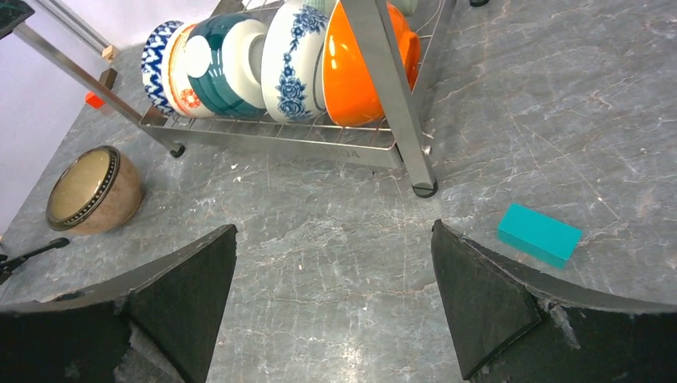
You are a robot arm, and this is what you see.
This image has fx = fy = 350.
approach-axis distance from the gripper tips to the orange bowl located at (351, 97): 6.1 inches.
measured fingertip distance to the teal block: 7.0 inches.
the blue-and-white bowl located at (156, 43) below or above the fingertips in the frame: Above.
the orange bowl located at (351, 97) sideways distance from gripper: 0.5 inches right.
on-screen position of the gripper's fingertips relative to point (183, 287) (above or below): Above.
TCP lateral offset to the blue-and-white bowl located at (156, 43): 8.0 inches left.
